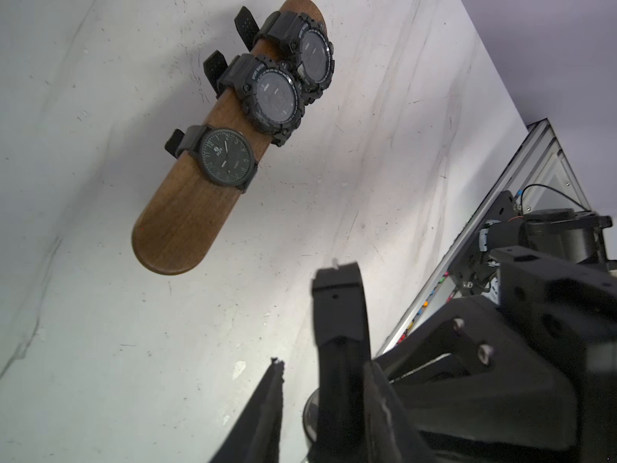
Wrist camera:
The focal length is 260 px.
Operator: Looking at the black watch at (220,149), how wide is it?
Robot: Somewhere near 1.5 in.
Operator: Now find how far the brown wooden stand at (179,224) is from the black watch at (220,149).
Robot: Roughly 2.3 in in a straight line.
